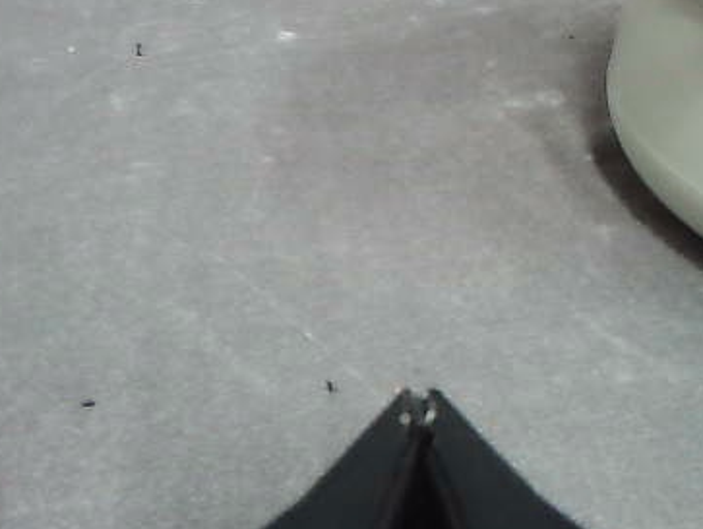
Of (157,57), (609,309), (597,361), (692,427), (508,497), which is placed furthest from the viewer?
(157,57)

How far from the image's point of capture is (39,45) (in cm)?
47.3

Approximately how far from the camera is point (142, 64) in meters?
0.458

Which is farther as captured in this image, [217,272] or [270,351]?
[217,272]

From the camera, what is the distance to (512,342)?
295mm

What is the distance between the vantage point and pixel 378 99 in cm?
43.1

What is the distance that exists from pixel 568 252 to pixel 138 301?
159 millimetres

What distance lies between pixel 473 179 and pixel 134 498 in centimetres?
19.5

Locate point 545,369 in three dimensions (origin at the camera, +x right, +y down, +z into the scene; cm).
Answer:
(6.3, 3.4, 28.5)

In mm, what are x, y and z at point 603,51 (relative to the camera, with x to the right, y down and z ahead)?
(139, -118, 473)

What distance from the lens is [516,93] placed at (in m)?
0.435

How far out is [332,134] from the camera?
0.403m

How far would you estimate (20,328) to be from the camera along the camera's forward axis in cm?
30.1

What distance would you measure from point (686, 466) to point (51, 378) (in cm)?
19.5

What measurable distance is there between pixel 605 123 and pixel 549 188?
0.221ft

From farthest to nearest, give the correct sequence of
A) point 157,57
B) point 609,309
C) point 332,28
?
point 332,28
point 157,57
point 609,309

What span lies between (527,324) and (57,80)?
27.2 centimetres

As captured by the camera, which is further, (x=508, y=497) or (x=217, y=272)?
(x=217, y=272)

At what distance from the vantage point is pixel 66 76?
1.457 ft

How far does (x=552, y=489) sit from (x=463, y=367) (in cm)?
5.3

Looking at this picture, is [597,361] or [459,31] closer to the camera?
[597,361]

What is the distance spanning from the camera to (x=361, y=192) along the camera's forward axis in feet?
1.197

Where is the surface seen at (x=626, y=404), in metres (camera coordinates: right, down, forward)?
(0.086, 0.044, 0.272)
